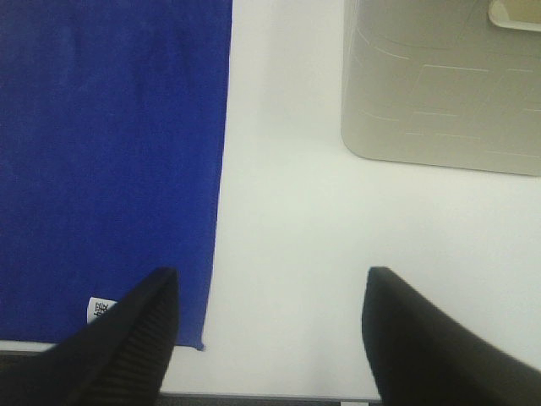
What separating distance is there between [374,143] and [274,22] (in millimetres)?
226

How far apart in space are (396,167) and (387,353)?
12.82 inches

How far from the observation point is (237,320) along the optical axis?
1.059 ft

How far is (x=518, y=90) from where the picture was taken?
1.026 feet

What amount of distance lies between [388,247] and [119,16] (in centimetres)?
40.0

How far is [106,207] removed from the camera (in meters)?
0.37

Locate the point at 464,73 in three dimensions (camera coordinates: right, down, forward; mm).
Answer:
(138, -82, 305)

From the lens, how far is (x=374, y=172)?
0.40 metres

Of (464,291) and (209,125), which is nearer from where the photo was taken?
(464,291)

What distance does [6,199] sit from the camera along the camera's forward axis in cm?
37.1

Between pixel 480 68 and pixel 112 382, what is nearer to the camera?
pixel 112 382

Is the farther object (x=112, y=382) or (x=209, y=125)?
(x=209, y=125)

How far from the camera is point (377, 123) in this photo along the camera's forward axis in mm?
367

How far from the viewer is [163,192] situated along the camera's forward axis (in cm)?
38.1

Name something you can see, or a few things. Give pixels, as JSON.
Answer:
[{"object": "small white label", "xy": [100, 309]}]

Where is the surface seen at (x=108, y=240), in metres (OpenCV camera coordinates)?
(-0.135, 0.043, 0.354)

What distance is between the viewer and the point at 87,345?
3.04 inches

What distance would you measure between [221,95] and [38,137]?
0.18 metres
